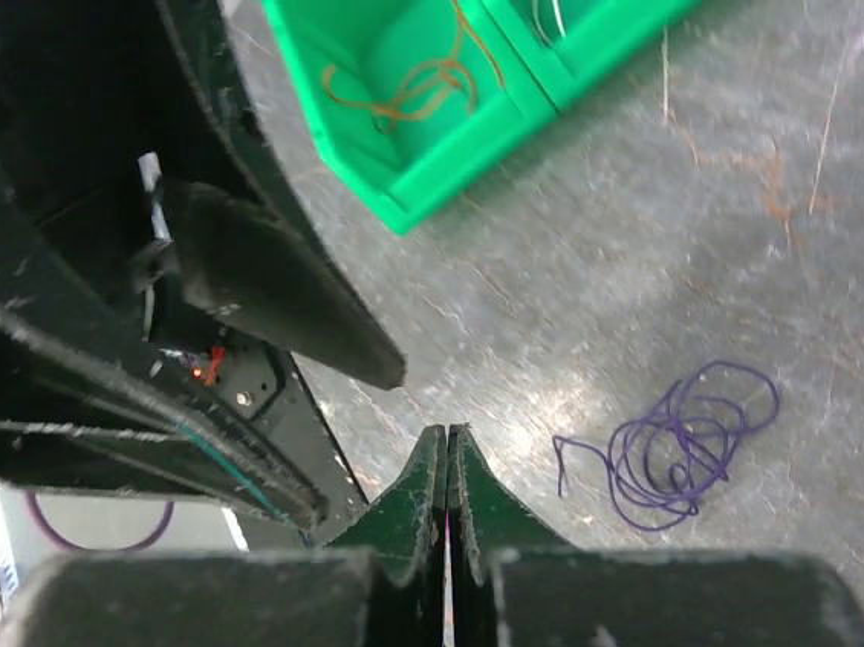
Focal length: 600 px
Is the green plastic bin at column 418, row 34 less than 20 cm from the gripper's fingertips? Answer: Nope
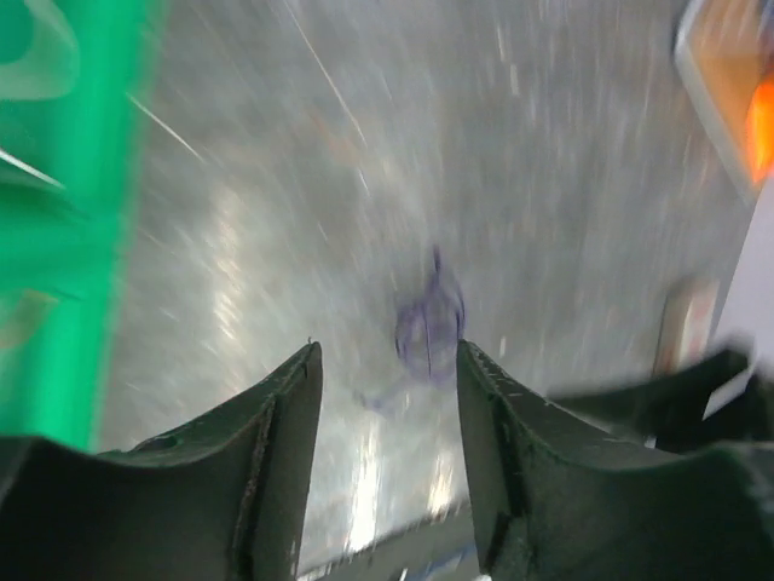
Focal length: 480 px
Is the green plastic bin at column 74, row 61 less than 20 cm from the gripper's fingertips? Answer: Yep
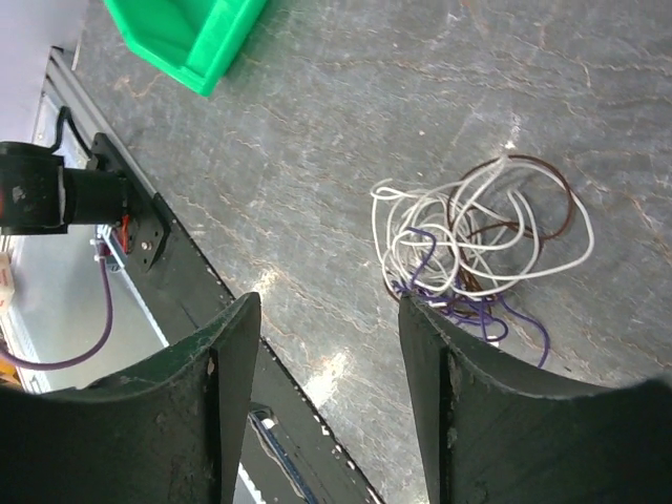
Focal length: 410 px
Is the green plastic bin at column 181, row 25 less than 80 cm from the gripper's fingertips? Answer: Yep
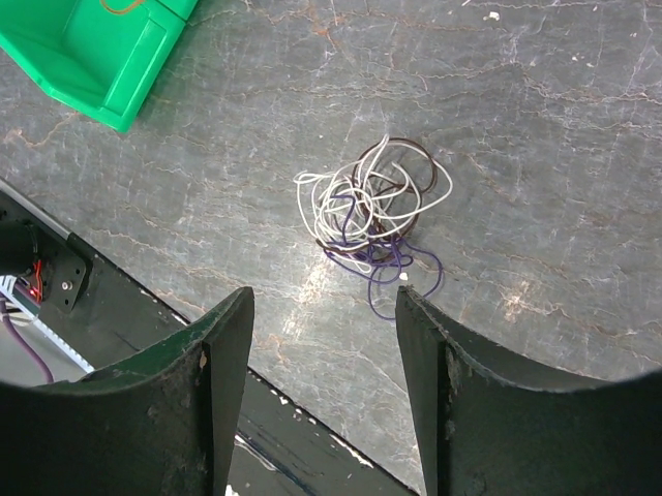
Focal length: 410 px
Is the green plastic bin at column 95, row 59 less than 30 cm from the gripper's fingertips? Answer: Nope
